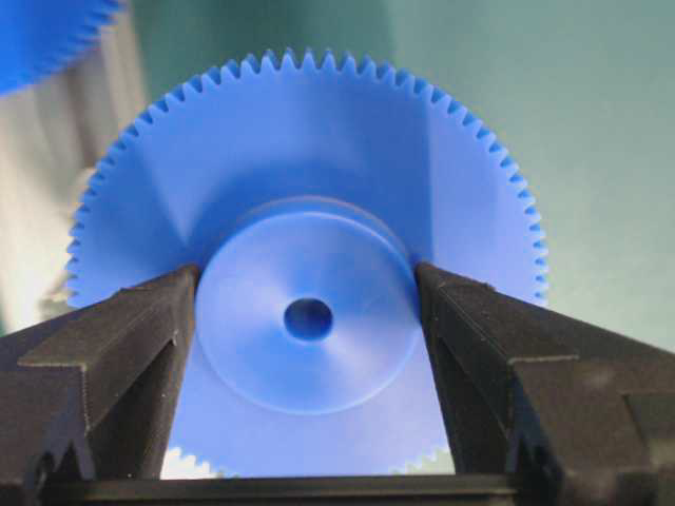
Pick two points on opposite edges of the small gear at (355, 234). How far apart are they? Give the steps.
Actual span ≈ 8.7 cm
Edge pixels: (191, 351), (493, 138)
Apparent span = sqrt((493 - 191)^2 + (351 - 138)^2) = 370 px
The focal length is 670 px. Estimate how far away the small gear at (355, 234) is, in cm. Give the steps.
Depth = focal length * actual span / apparent span = 670 * 8.7 / 370 = 15.8 cm
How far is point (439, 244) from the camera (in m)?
0.162
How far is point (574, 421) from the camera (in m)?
0.087
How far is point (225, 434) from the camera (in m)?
0.170
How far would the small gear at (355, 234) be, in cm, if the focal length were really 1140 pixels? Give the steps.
Depth = focal length * actual span / apparent span = 1140 * 8.7 / 370 = 26.8 cm
